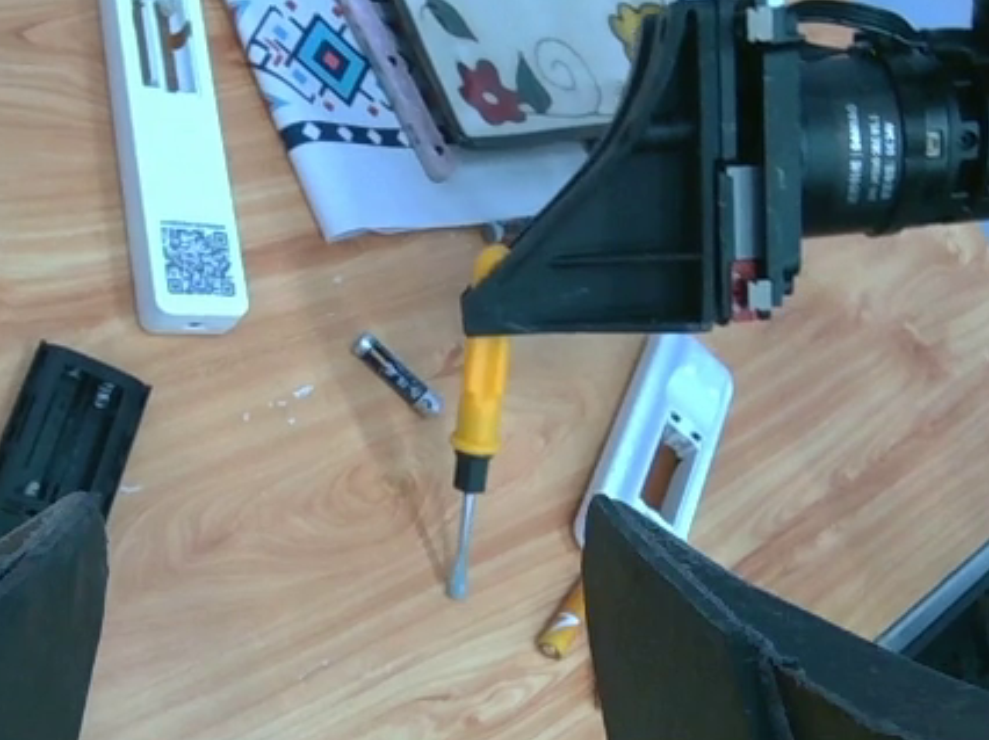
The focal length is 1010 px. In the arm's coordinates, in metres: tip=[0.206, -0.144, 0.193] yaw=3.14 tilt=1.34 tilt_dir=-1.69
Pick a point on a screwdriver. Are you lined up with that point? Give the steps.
Screwdriver: pixel (488, 351)
Where the gripper would land if lowered vertically: (54, 677)
Gap right in the picture: about 0.122 m
Gap up in the picture: about 0.112 m
Picture right, in the arm's axes = (cos(yaw), sin(yaw)) = (cos(3.14), sin(3.14)) = (-1.000, 0.002)
Picture up, in the arm's axes = (-sin(yaw), cos(yaw)) = (-0.002, -1.000)
Move = gap right * picture right + gap up * picture up = 0.122 * (-1.000, 0.002) + 0.112 * (-0.002, -1.000) = (-0.122, -0.112) m
New position = tip + move = (0.206, -0.144) + (-0.122, -0.112) = (0.084, -0.256) m
Distance to move = sqrt((-0.122)^2 + (-0.112)^2) = 0.166 m
Lined up (within 0.02 m)? 0.166 >= 0.02, so no
